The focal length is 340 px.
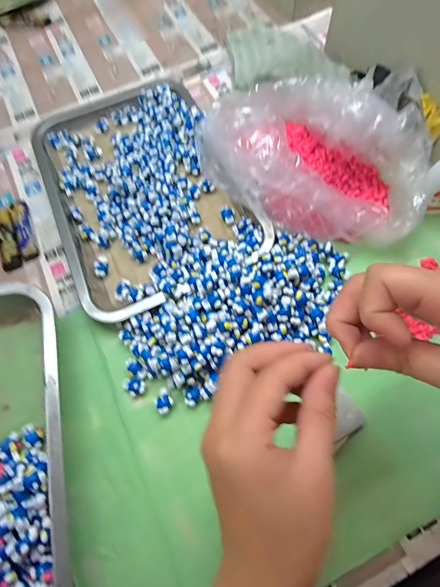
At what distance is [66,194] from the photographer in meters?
0.411

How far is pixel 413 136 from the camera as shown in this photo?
337mm

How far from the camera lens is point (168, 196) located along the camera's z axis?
38.5cm

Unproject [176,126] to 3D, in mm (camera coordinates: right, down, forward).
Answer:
(-54, -211, 434)

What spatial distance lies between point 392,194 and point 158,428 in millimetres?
335

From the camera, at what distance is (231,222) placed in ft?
1.263

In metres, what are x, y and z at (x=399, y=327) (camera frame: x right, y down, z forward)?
(0.089, 0.017, 0.170)

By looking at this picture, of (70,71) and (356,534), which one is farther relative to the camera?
(70,71)

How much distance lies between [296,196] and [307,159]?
86 millimetres

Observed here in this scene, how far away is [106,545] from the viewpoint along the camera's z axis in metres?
0.273

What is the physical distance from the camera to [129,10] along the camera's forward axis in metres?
0.581

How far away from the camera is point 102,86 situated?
50.3 cm

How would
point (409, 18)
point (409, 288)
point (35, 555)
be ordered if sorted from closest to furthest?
point (409, 288)
point (35, 555)
point (409, 18)

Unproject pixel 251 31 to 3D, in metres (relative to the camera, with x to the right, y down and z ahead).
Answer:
(0.046, -0.387, 0.508)

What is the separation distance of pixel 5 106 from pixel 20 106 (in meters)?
0.022

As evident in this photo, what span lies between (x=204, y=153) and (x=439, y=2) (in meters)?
0.296

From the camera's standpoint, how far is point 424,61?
0.422m

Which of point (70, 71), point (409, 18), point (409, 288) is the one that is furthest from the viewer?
point (70, 71)

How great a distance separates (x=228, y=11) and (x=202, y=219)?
1.324 feet

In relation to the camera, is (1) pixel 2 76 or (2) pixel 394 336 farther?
(1) pixel 2 76

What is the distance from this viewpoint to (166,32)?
547mm

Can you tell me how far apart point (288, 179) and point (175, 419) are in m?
0.248

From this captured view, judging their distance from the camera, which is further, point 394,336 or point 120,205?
point 120,205
